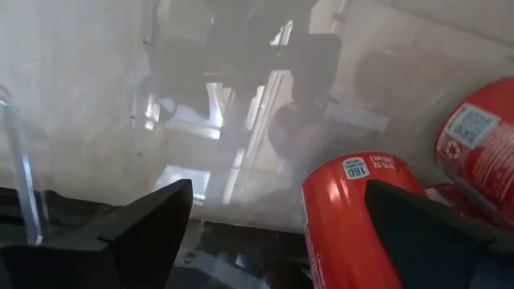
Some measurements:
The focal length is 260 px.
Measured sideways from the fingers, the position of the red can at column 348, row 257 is 2.6 cm right.
